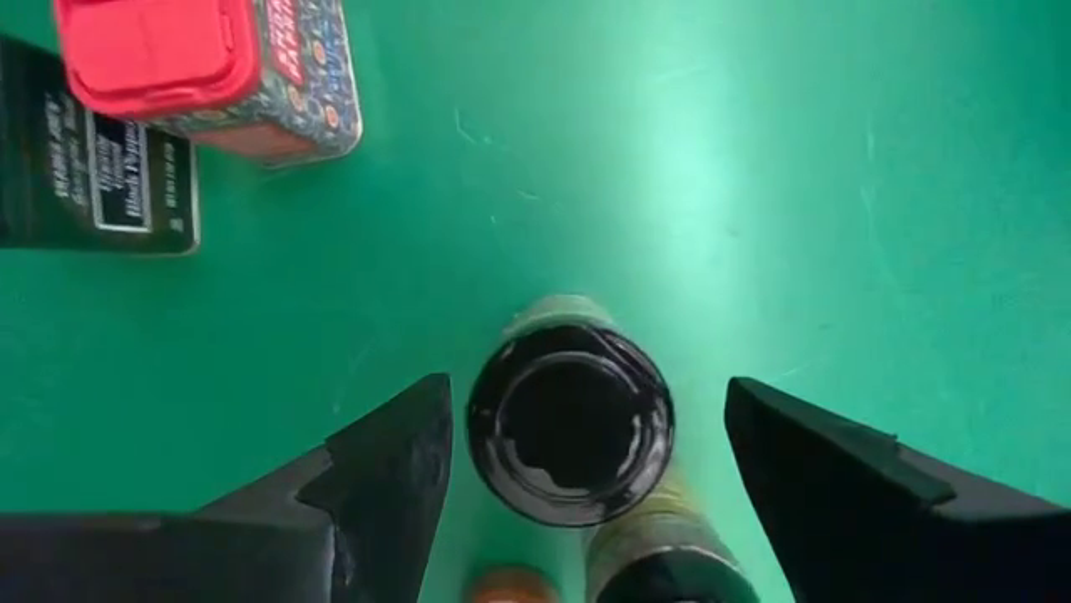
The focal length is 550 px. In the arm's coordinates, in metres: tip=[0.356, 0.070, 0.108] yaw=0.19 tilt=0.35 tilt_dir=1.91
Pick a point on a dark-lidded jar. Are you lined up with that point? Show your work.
Dark-lidded jar: pixel (568, 422)
Going straight down, the gripper lands at: (592, 395)
Gap right in the picture ≈ -0.005 m
Gap up in the picture ≈ -0.005 m
Picture right, in the arm's axes = (cos(yaw), sin(yaw)) = (cos(0.19), sin(0.19)) = (0.982, 0.189)
Picture up, in the arm's axes = (-sin(yaw), cos(yaw)) = (-0.189, 0.982)
Move = gap right × picture right + gap up × picture up = -0.005 × (0.982, 0.189) + (-0.005) × (-0.189, 0.982) = (-0.004, -0.006) m
Goal = tip + move = (0.356, 0.070) + (-0.004, -0.006) = (0.352, 0.064) m
Length of the move = √((-0.004)² + (-0.006)²) = 0.007 m
Lined up (within 0.02 m)? 0.007 < 0.02, so yes
